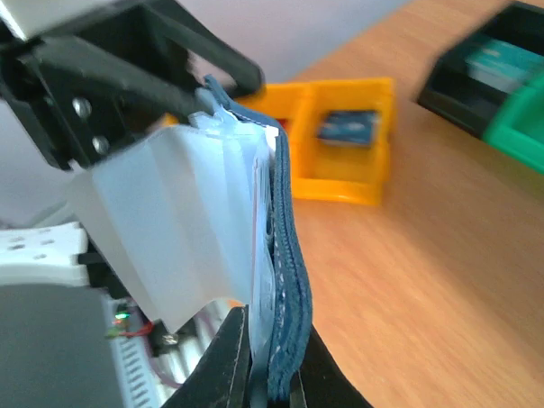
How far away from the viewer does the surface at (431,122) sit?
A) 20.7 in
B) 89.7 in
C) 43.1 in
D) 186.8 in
A
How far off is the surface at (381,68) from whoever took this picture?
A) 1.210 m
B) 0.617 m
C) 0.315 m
B
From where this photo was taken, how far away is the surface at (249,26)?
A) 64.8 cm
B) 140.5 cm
A
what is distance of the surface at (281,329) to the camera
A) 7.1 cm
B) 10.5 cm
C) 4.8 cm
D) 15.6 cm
A
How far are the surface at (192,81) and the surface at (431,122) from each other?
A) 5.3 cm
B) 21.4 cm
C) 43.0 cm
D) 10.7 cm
C
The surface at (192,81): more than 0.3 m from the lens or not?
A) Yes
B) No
B
